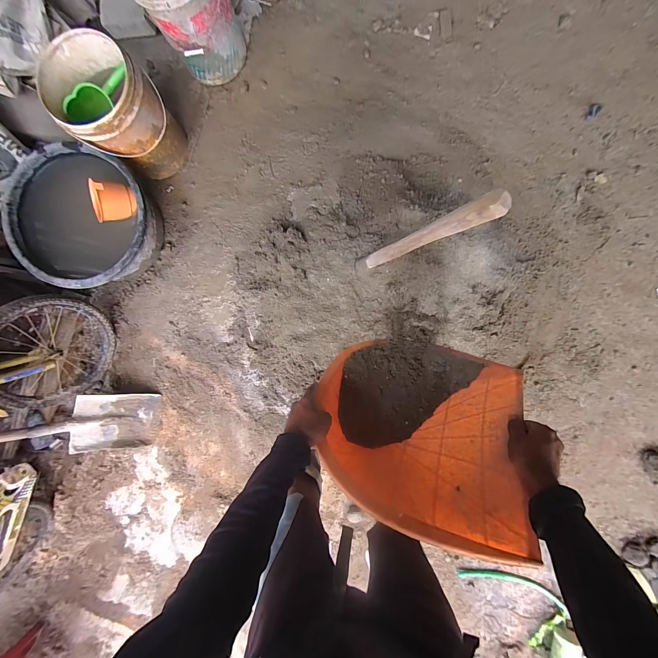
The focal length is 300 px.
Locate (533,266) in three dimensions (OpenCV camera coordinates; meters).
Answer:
(0.811, -0.248, 1.175)

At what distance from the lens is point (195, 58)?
112.6 cm

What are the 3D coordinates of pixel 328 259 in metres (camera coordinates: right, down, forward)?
(-0.001, -0.276, 1.168)

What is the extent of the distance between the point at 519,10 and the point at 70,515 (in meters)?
2.79

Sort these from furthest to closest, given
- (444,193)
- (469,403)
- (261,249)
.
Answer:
(261,249) → (444,193) → (469,403)

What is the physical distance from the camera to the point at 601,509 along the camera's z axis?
1190mm

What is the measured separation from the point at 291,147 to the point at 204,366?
1013 mm

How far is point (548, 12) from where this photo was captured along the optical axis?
1.12 metres

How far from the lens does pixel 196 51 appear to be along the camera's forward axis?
1.09 m

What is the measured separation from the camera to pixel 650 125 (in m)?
1.13

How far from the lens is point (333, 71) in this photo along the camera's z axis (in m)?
1.22

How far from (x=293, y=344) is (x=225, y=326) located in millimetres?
337

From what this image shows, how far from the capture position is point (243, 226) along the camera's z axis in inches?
49.94

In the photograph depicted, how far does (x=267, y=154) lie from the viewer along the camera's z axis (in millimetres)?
1260

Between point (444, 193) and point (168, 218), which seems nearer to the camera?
point (444, 193)

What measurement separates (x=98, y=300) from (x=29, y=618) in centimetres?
147.3

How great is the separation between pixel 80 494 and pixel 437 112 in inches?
88.57

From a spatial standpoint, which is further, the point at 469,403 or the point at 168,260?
the point at 168,260

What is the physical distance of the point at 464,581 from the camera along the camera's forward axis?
1230 mm

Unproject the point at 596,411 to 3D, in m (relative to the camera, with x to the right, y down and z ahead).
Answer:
(1.082, 0.333, 1.198)

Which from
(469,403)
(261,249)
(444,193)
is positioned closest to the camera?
(469,403)

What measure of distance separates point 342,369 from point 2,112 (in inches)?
65.81

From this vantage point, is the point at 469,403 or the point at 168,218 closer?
the point at 469,403
